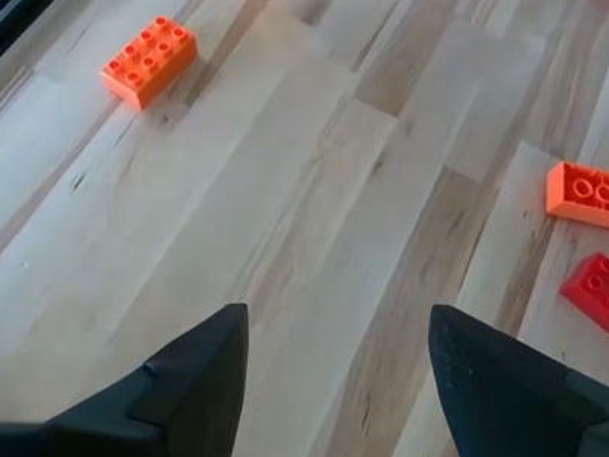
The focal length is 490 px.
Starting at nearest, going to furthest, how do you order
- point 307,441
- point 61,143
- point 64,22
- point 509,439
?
1. point 509,439
2. point 307,441
3. point 61,143
4. point 64,22

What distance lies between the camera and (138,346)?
11.45 inches

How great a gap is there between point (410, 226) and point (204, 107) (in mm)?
168

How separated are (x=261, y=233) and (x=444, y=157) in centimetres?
14.3

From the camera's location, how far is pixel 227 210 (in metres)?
0.327

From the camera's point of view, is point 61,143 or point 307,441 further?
point 61,143

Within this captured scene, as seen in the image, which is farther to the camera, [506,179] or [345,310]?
[506,179]

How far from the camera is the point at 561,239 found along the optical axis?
0.339 meters

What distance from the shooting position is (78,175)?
32.7cm

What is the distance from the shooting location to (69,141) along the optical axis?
0.335 m

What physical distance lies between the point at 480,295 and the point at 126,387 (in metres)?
0.289

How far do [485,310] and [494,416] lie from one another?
0.254m

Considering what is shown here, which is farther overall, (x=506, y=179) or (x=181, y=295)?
(x=506, y=179)

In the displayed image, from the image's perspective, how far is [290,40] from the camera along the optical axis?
38.2 centimetres

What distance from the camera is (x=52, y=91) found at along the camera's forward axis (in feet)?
1.141

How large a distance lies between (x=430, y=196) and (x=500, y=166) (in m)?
0.060

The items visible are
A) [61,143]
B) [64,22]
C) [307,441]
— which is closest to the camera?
[307,441]

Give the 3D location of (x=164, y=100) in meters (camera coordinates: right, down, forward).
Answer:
(-0.100, -0.091, 0.353)

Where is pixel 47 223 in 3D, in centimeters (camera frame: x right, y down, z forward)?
(-16.5, -0.3, 31.4)

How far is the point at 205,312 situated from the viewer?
30.2 centimetres

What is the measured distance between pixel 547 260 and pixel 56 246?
0.322 metres

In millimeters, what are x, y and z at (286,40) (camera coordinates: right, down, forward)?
(-14, -144, 382)

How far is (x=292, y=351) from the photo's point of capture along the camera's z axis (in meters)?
0.297
